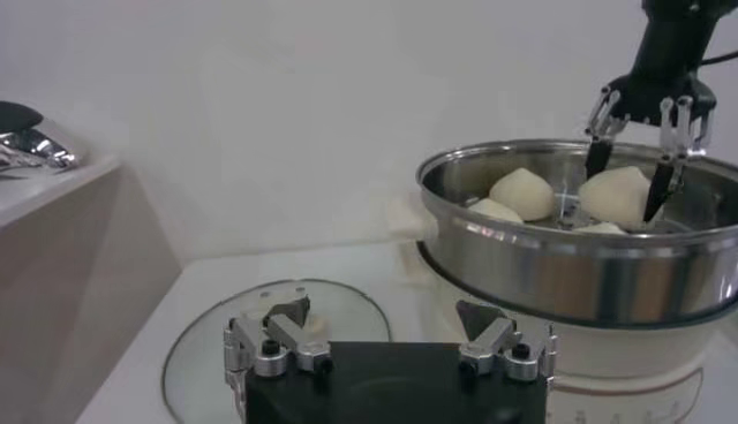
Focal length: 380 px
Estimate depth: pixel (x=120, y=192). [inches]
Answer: About 26.7 inches from the camera.
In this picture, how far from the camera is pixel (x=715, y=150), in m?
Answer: 0.701 meters, roughly.
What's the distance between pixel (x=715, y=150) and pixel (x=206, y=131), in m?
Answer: It comes to 0.924 meters.
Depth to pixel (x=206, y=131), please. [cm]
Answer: Pixel (x=206, y=131) sits about 64.1 centimeters away.
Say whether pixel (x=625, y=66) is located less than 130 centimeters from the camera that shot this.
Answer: Yes.
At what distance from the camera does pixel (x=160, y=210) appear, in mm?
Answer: It's roughly 695 millimeters from the lens.
